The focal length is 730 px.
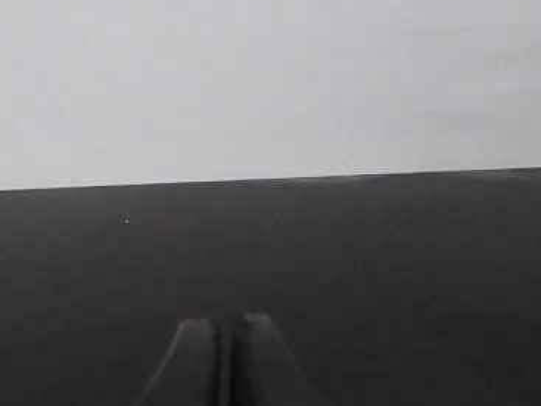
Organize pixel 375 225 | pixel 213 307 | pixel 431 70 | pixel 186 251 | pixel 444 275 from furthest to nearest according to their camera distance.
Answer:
pixel 431 70 > pixel 375 225 > pixel 186 251 > pixel 444 275 > pixel 213 307

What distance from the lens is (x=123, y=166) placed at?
926mm

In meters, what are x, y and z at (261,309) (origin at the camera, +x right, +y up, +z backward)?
(-0.007, -0.084, -0.583)

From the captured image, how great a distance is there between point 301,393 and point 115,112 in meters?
0.83

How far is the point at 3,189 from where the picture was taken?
3.047ft

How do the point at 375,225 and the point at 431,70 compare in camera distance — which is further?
the point at 431,70

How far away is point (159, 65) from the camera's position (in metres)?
0.88

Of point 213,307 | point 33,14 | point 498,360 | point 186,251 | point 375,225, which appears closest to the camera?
point 498,360

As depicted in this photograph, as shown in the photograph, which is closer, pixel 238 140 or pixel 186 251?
pixel 186 251

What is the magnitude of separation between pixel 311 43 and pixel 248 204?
215 mm

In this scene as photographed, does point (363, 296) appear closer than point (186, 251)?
Yes

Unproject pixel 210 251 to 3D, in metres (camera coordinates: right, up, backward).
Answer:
(-0.058, -0.046, -0.695)

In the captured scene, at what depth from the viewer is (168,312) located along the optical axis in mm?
577

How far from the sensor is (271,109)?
915 mm

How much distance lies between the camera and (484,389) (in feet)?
1.57

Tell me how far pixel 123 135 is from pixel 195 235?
0.23m

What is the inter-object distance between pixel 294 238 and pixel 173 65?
0.30 m

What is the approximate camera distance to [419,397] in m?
0.47

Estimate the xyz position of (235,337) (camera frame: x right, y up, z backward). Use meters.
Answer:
(-0.005, -0.020, -0.111)

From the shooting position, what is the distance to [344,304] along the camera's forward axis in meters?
0.59

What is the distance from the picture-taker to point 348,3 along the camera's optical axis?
34.26 inches

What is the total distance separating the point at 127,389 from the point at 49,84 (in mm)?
512

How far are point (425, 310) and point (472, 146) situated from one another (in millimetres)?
429
